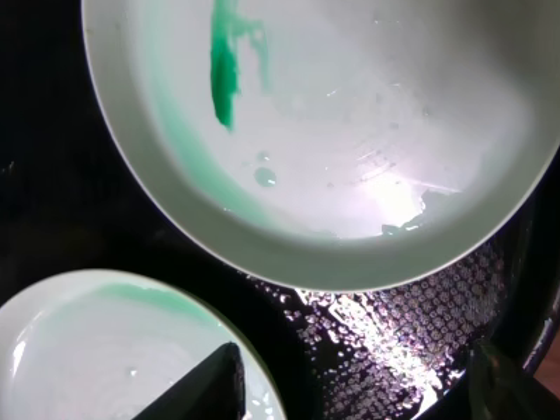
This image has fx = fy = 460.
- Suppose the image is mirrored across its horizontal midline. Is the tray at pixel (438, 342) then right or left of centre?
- right
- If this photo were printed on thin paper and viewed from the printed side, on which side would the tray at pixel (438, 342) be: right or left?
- right
